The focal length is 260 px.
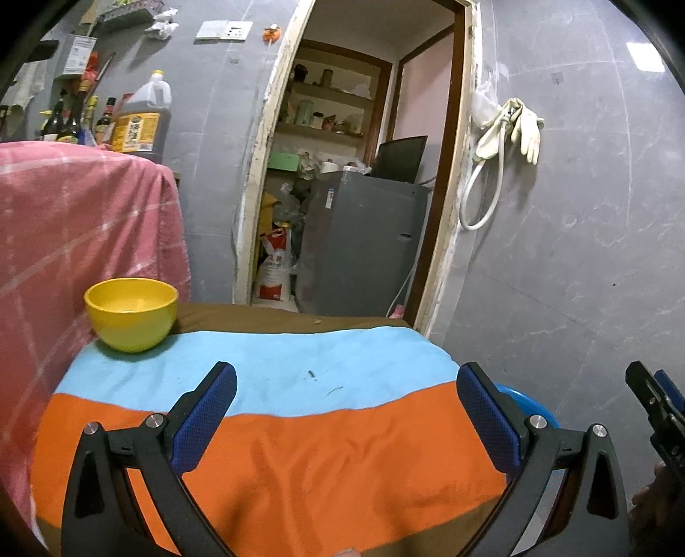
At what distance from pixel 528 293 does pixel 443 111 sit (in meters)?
1.079

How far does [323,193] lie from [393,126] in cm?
97.9

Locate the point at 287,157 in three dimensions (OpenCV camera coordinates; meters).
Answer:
(-0.400, -0.935, 1.669)

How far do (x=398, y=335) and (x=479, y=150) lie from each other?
0.718 metres

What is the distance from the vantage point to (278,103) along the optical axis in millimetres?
625

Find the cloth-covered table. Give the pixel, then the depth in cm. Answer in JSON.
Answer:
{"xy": [299, 462], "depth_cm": 17.5}

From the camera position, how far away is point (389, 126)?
1.751m

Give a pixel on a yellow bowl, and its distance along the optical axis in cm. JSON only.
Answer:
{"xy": [131, 312], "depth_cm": 21.3}

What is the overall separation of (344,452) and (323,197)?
1.259m

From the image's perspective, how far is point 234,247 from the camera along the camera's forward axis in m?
0.724

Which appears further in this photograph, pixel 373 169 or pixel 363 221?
pixel 373 169

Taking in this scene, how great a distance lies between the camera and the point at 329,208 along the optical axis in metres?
1.186

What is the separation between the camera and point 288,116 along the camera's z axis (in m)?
1.664

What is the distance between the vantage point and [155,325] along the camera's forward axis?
0.249 m

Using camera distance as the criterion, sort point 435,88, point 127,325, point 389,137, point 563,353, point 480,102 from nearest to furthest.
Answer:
point 127,325 < point 563,353 < point 480,102 < point 435,88 < point 389,137

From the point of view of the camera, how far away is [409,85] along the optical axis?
146.6 cm

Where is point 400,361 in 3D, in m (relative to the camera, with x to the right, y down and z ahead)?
(0.075, 0.096, 0.334)

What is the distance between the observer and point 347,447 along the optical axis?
7.88 inches

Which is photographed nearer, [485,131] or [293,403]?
[293,403]
